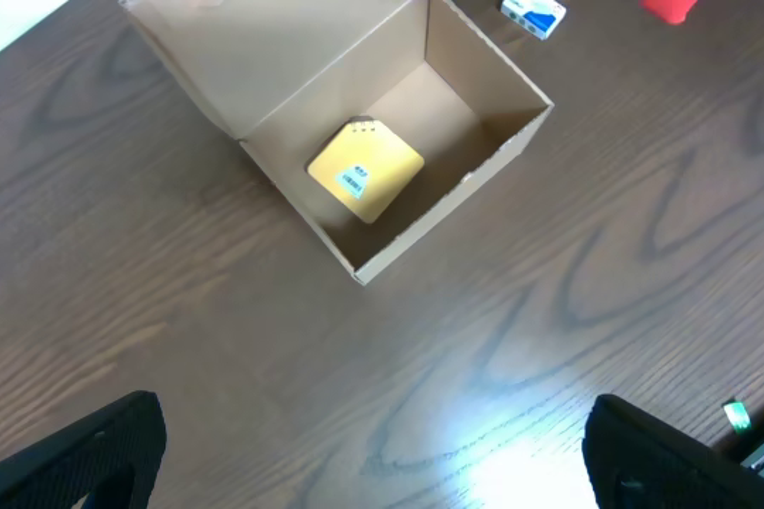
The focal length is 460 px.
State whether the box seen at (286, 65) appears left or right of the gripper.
left
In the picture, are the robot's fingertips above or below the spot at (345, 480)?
above
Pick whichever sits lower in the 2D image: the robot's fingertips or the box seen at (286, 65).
the robot's fingertips
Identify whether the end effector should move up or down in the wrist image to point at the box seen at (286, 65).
up
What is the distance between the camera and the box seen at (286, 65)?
about 35.1 centimetres
